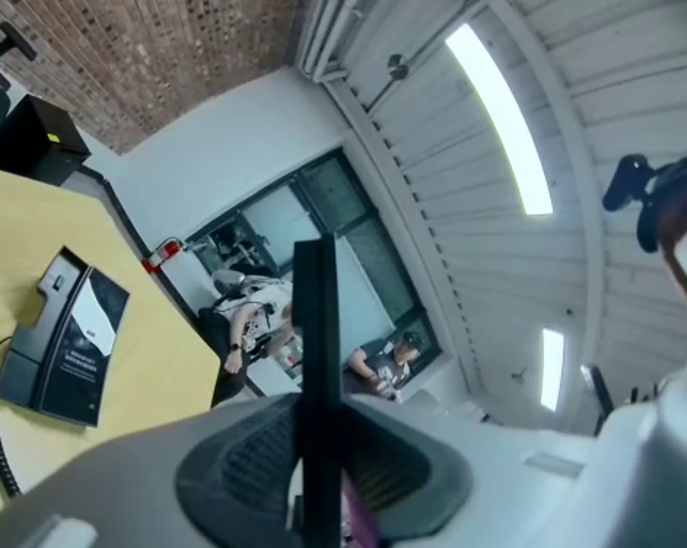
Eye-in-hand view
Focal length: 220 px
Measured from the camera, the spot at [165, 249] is 1.6 m away.
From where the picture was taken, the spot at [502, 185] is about 1.6 m away.
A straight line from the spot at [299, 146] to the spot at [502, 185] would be 1.9 m long.
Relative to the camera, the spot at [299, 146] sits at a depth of 2.1 m.
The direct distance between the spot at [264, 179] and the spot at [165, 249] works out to 1.2 m.
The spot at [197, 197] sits 1.8 m from the camera.
